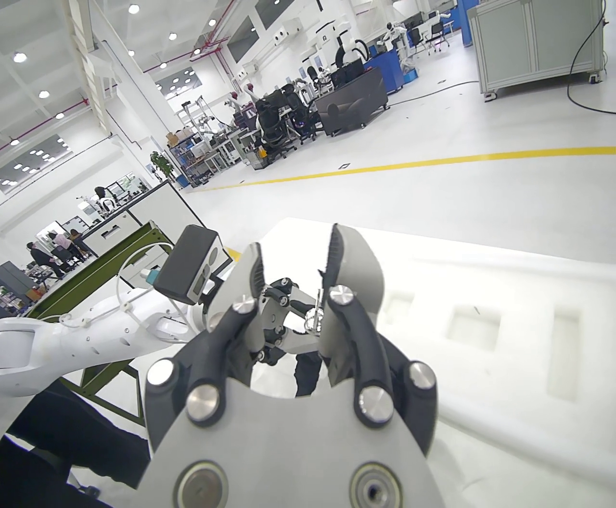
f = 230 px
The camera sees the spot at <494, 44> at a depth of 181.5cm.
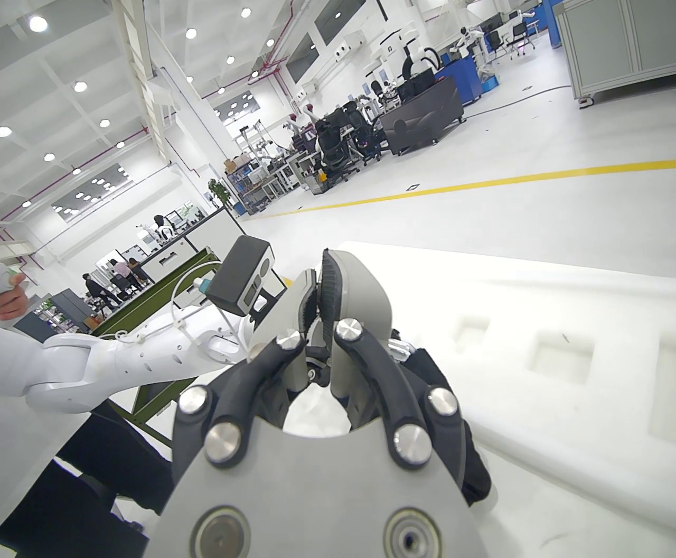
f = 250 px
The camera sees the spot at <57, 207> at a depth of 598.0cm.
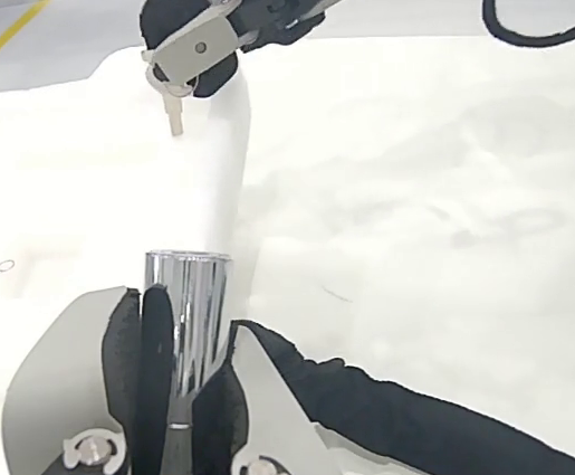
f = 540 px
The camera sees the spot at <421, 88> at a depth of 50.9cm.
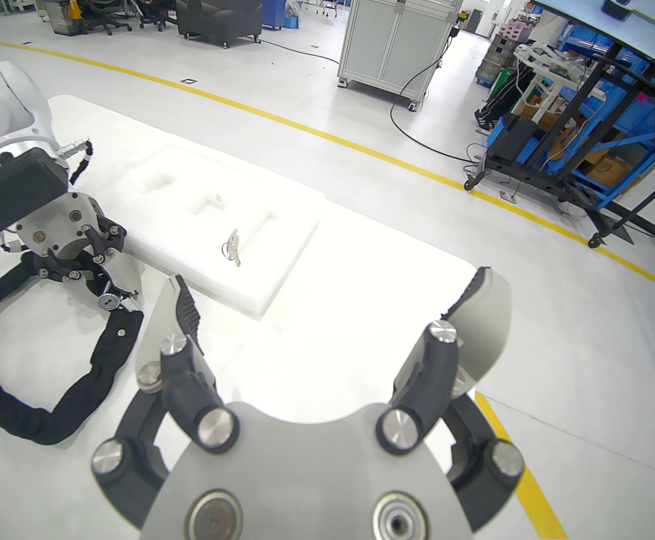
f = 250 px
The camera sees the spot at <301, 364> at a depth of 27.0cm.
